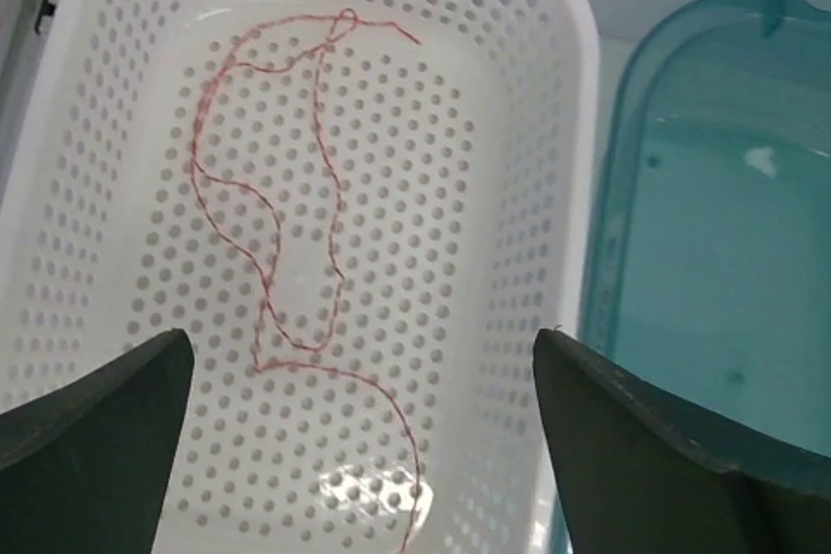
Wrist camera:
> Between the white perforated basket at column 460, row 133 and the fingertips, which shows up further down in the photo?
The fingertips.
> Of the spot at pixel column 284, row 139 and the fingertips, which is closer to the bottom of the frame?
The fingertips.
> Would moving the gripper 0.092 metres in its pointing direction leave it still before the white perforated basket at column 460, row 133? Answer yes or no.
Yes.
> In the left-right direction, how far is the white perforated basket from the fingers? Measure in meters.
0.054 metres right.
